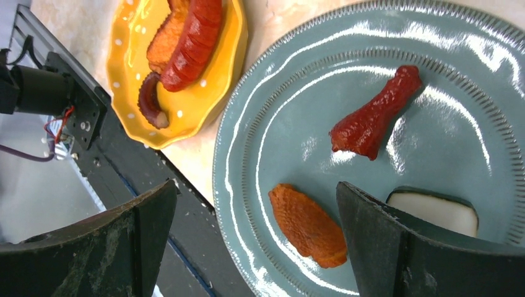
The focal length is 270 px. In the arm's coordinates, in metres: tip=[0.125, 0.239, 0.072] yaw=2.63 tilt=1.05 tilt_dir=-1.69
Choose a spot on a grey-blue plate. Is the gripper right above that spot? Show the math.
Grey-blue plate: at (451, 151)
Going straight down, the gripper lands at: (298, 182)
Gap right in the image: about 0.093 m
Gap up in the image: about 0.021 m
Image right, in the arm's axes = (cos(yaw), sin(yaw)) = (cos(2.63), sin(2.63)) = (-0.872, 0.490)
Image up, in the arm's axes = (-sin(yaw), cos(yaw)) = (-0.490, -0.872)
Move = gap right * image right + gap up * image up = 0.093 * (-0.872, 0.490) + 0.021 * (-0.490, -0.872) = (-0.091, 0.027) m
Goal = tip + move = (0.125, 0.239) + (-0.091, 0.027) = (0.034, 0.266) m
Length of the move = sqrt((-0.091)^2 + 0.027^2) = 0.095 m
Lined up (within 0.02 m)? 0.095 >= 0.02, so no
